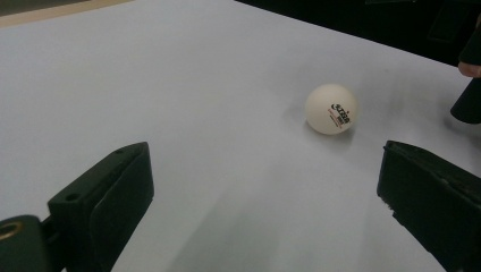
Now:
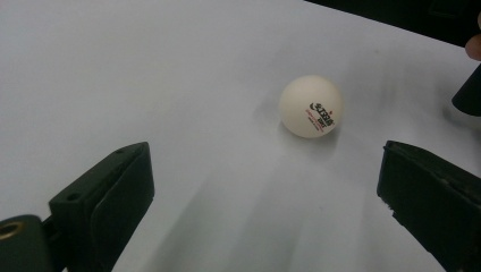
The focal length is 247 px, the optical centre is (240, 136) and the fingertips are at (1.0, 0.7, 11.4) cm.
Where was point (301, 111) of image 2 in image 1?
[324, 110]
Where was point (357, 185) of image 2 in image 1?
[368, 178]
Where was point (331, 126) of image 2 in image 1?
[348, 124]
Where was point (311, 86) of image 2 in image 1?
[331, 91]
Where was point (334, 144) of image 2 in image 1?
[350, 140]
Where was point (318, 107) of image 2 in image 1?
[337, 107]
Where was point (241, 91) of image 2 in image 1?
[271, 97]
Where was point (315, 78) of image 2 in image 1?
[335, 86]
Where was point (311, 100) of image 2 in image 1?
[332, 101]
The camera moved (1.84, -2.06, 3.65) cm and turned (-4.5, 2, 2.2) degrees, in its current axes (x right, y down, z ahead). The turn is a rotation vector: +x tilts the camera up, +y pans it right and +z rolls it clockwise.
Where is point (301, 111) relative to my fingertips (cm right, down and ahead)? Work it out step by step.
Match in image 1: (324, 110)
Lens distortion: small
With the camera's turn undone = (324, 110) rotated by (4.5, -2, -2.2) degrees = (314, 88)
Disparity in y = 88 − 111 = -23 px
Pixels from centre = 88 − 136 = -48 px
Depth = (focal length × move down − pixels from centre × move ahead) ÷ disparity = (247 × (-2.06) − (-48) × 3.65) ÷ (-23) = (-508.82 − (-175.2)) ÷ (-23) = -333.62 ÷ (-23) = 14.5 cm
Right of the camera = (x − centre x) × depth ÷ focal length = (301 − 240) × 14.5 ÷ 247 = 3.6 cm
Down from the camera = (y − centre y) × depth ÷ focal length = (111 − 136) × 14.5 ÷ 247 = -1.5 cm
From the fingertips = (right, down, depth) − fingertips = (3.6, -1.5, 14.5) − (1.0, 0.7, 11.4) = (2.6, -2.2, 3.1) cm
Between the fingers? no
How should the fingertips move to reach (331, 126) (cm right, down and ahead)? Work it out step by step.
Match in image 1: (348, 124)
Lens distortion: small
With the camera's turn undone = (348, 124) rotated by (4.5, -2, -2.2) degrees = (338, 101)
Disparity in y = 101 − 126 = -25 px
Pixels from centre = 101 − 136 = -35 px
Depth = (focal length × move down − pixels from centre × move ahead) ÷ disparity = (247 × (-2.06) − (-35) × 3.65) ÷ (-25) = (-508.82 − (-127.75)) ÷ (-25) = -381.07 ÷ (-25) = 15.2 cm
Right of the camera = (x − centre x) × depth ÷ focal length = (331 − 240) × 15.2 ÷ 247 = 5.6 cm
Down from the camera = (y − centre y) × depth ÷ focal length = (126 − 136) × 15.2 ÷ 247 = -0.6 cm
From the fingertips = (right, down, depth) − fingertips = (5.6, -0.6, 15.2) − (1.0, 0.7, 11.4) = (4.6, -1.3, 3.8) cm
Between the fingers? no
